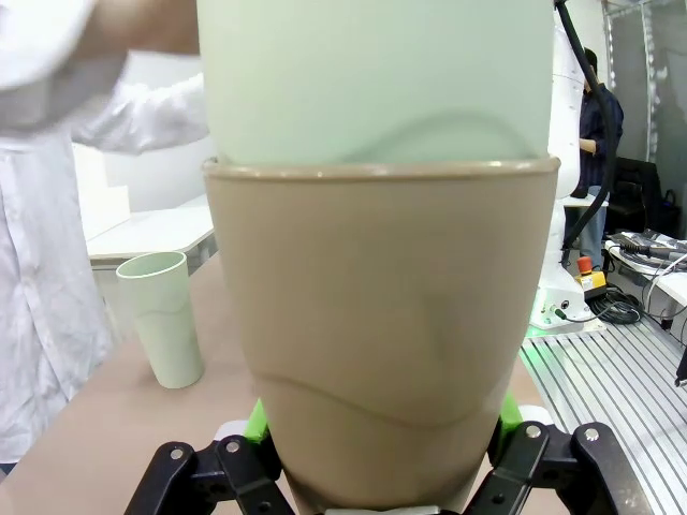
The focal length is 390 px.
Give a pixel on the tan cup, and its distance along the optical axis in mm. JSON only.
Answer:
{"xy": [382, 322], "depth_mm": 66}

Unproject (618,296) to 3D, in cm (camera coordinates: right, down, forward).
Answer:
(71.2, 5.1, 86.5)

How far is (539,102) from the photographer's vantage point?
2.41 inches

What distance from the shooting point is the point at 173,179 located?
2336 millimetres

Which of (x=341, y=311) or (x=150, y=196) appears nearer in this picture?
(x=341, y=311)

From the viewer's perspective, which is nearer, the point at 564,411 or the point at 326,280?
the point at 326,280

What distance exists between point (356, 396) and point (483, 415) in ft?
0.11

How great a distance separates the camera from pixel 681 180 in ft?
7.51

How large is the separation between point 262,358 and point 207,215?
4.814 ft

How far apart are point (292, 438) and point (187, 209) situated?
5.532ft

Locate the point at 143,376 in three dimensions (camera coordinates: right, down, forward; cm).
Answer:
(-29.0, 13.7, 47.7)

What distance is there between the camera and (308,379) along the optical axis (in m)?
0.08

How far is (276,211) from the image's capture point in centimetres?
6.1

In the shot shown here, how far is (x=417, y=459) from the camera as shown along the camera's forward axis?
8.4 centimetres

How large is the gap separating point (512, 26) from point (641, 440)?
2.190 feet

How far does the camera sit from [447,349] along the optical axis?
0.230ft

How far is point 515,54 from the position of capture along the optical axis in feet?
0.18

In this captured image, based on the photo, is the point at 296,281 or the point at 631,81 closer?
the point at 296,281
